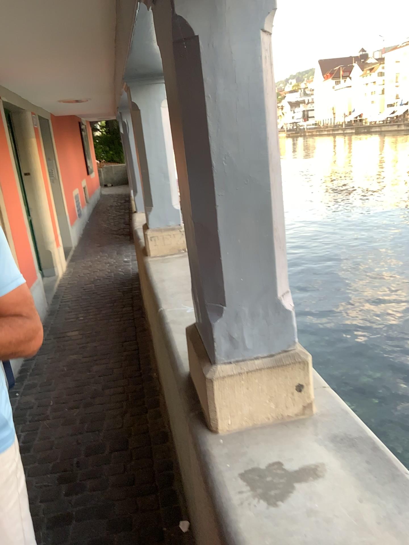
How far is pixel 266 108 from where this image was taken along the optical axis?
1.02 meters

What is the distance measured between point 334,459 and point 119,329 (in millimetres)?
2901

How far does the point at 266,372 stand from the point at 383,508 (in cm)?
39

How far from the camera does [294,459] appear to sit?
1.06m

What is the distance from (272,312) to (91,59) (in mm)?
2911

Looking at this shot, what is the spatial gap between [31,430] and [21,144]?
113 inches

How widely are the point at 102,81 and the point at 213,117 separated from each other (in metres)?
3.64

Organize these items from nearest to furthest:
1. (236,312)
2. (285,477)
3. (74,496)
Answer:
1. (285,477)
2. (236,312)
3. (74,496)

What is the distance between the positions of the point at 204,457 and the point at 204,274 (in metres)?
0.45

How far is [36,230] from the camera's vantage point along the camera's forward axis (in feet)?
15.4

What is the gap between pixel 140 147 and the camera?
120 inches

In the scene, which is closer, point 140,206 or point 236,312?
point 236,312

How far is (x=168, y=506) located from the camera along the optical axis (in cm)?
187

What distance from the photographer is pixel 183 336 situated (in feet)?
5.71

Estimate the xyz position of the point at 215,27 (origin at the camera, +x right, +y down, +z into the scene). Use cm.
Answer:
(2, -52, 97)

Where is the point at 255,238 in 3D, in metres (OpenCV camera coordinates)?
(0.12, -0.08, 1.09)

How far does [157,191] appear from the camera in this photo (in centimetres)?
308

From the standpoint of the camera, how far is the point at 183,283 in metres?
2.39

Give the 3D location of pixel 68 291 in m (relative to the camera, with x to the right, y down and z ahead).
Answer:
(-1.48, 0.22, 4.91)

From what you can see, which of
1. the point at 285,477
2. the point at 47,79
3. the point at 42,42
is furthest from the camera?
the point at 47,79

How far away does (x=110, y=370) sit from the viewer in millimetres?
3084

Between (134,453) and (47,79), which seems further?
(47,79)

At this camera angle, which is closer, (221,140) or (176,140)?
(221,140)
